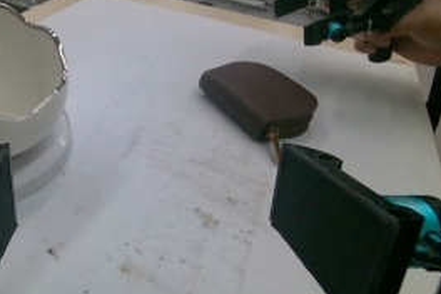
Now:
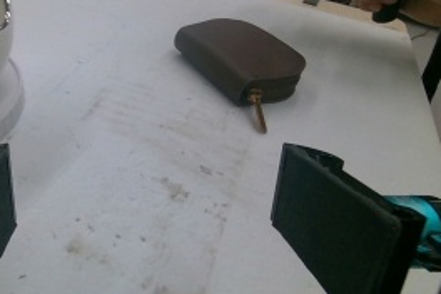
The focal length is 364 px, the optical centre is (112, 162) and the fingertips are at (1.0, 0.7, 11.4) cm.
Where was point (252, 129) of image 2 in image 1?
[271, 163]
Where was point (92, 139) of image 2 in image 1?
[133, 174]
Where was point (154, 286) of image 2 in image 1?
out of view
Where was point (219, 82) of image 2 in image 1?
[240, 120]
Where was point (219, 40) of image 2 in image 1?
[240, 83]
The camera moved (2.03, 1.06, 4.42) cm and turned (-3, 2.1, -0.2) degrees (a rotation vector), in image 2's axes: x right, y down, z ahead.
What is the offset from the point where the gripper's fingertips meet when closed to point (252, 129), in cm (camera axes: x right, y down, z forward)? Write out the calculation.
In image 1: (271, 163)
Lens distortion: small
Corrected for the turn = (271, 163) rotated by (3, -2.1, 0.2) degrees = (256, 145)
Disparity in y = 145 - 129 = 16 px
Pixels from centre = 145 - 162 = -17 px
Depth = (focal length * move down - pixels from centre * move ahead) / disparity = (364 * 1.06 - (-17) * 4.42) / 16 = (385.84 - (-75.14)) / 16 = 460.98 / 16 = 28.8 cm
Right of the camera = (x - centre x) * depth / focal length = (252 - 112) * 28.8 / 364 = 11.1 cm
Down from the camera = (y - centre y) * depth / focal length = (129 - 162) * 28.8 / 364 = -2.6 cm
Offset = (right, down, depth) - fingertips = (11.1, -2.6, 28.8) - (1.0, 0.7, 11.4) = (10.1, -3.3, 17.4) cm
Is that point where the fingertips would close? no
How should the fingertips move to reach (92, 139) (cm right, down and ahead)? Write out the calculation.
In image 1: (133, 174)
Lens distortion: small
Corrected for the turn = (133, 174) rotated by (3, -2.1, 0.2) degrees = (120, 155)
Disparity in x = 120 - 92 = 28 px
Pixels from centre = 120 - 112 = 8 px
Depth = (focal length * move right - pixels from centre * move ahead) / disparity = (364 * 2.03 - 8 * 4.42) / 28 = (738.92 - 35.36) / 28 = 703.56 / 28 = 25.1 cm
Right of the camera = (x - centre x) * depth / focal length = (92 - 112) * 25.1 / 364 = -1.4 cm
Down from the camera = (y - centre y) * depth / focal length = (139 - 162) * 25.1 / 364 = -1.6 cm
Offset = (right, down, depth) - fingertips = (-1.4, -1.6, 25.1) - (1.0, 0.7, 11.4) = (-2.4, -2.3, 13.7) cm
Is that point where the fingertips would close? no
